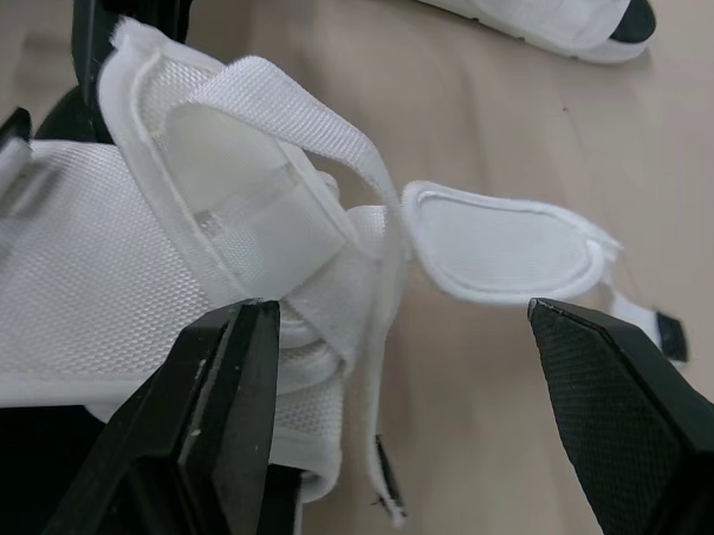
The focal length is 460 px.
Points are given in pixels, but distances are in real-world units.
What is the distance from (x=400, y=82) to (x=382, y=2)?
2.34 inches

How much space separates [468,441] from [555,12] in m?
0.246

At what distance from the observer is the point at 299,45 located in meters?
0.221

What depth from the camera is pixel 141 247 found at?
0.110m

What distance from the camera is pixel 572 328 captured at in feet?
0.275

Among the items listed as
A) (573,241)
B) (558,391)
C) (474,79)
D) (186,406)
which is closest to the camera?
(186,406)

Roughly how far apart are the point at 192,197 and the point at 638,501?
3.97 inches

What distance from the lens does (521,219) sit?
173 millimetres

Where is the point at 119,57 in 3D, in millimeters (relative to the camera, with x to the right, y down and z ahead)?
(-54, -48, 104)

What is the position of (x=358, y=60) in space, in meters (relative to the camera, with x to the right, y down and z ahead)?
(0.001, -0.104, 0.230)

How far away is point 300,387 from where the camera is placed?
0.107 m

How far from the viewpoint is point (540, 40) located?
278 millimetres

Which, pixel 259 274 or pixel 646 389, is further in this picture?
pixel 259 274

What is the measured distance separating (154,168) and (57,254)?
32 millimetres

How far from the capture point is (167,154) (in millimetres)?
102

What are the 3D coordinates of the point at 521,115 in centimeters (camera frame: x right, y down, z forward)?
(9.3, -8.6, 25.6)

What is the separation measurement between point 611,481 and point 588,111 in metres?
0.266

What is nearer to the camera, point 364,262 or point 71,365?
point 71,365

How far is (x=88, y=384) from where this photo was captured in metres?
0.094

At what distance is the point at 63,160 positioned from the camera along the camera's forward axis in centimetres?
12.0

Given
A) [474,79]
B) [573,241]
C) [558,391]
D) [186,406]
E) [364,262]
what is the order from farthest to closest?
[474,79] → [573,241] → [364,262] → [558,391] → [186,406]

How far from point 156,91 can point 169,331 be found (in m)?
0.055
